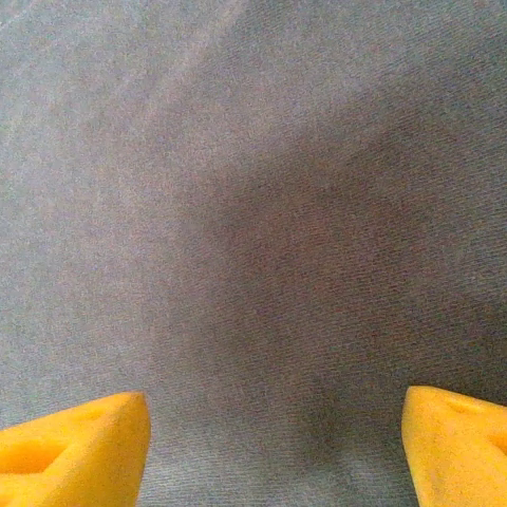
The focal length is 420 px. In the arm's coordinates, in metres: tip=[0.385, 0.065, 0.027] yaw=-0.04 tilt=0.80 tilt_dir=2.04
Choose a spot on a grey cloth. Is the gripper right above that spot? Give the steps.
Grey cloth: pixel (267, 216)
Going straight down, the gripper lands at: (301, 403)
Error right in the image ≈ -0.007 m
Error up in the image ≈ 0.051 m
Image right, in the arm's axes = (cos(yaw), sin(yaw)) = (cos(-0.04), sin(-0.04)) = (0.999, -0.040)
Image up, in the arm's axes = (-sin(yaw), cos(yaw)) = (0.040, 0.999)
Move = error right × image right + error up × image up = -0.007 × (0.999, -0.040) + 0.051 × (0.040, 0.999) = (-0.005, 0.051) m
Goal = tip + move = (0.385, 0.065) + (-0.005, 0.051) = (0.380, 0.116) m
Distance to move = √((-0.005)² + 0.051²) = 0.051 m
Lined up (within 0.02 m)? 0.051 ≥ 0.02, so no
